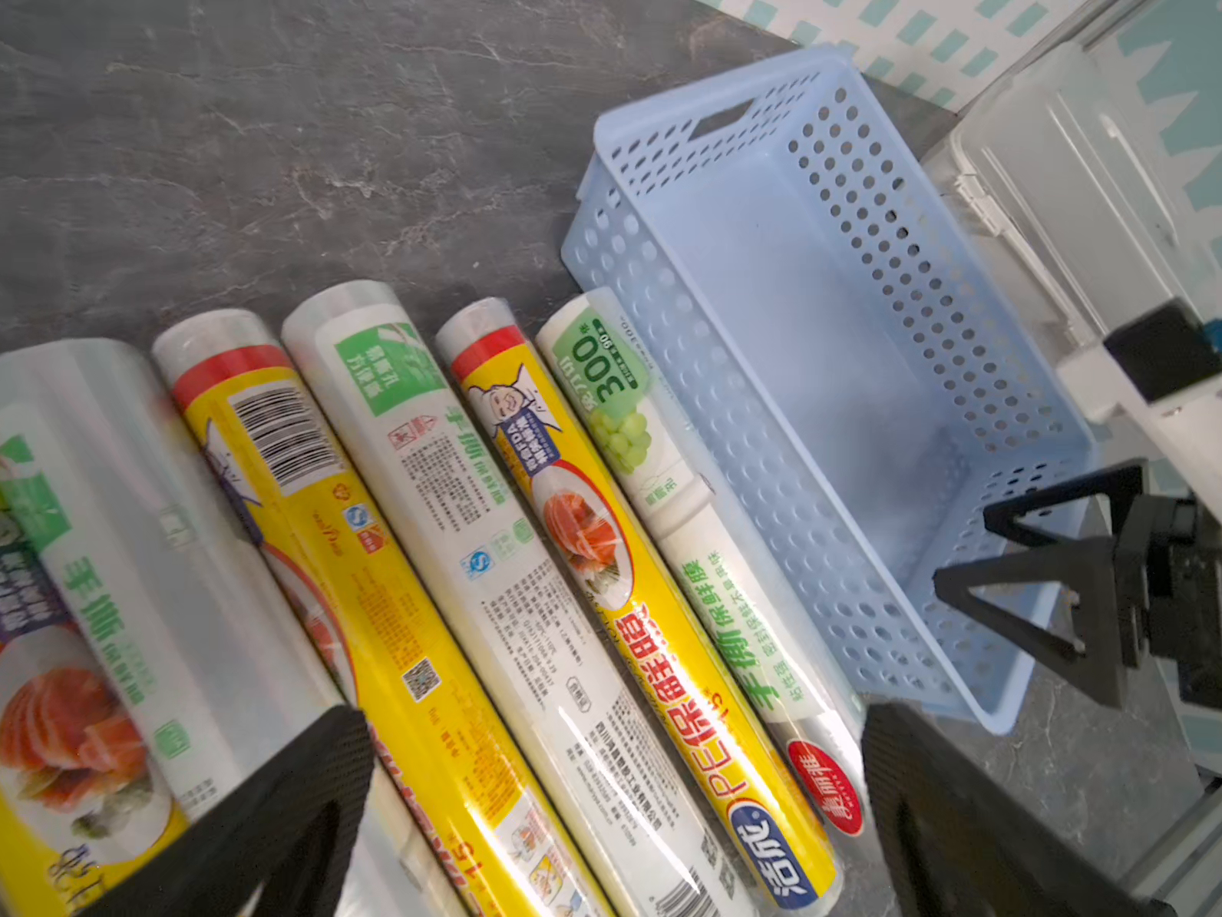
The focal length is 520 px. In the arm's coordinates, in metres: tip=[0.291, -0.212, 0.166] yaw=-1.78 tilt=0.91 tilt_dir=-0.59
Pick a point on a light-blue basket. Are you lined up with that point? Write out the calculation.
Light-blue basket: at (661, 265)
Spot straight below the gripper: (472, 698)
Gap right in the image ≈ 0.067 m
Gap up in the image ≈ 0.180 m
Image right, in the arm's axes = (cos(yaw), sin(yaw)) = (cos(-1.78), sin(-1.78)) = (-0.208, -0.978)
Image up, in the arm's axes = (-sin(yaw), cos(yaw)) = (0.978, -0.208)
Move = gap right × image right + gap up × image up = 0.067 × (-0.208, -0.978) + 0.180 × (0.978, -0.208) = (0.162, -0.103) m
New position = tip + move = (0.291, -0.212) + (0.162, -0.103) = (0.453, -0.315) m
Length of the move = √(0.162² + (-0.103)²) = 0.192 m
Lined up (within 0.02 m)? 0.192 ≥ 0.02, so no
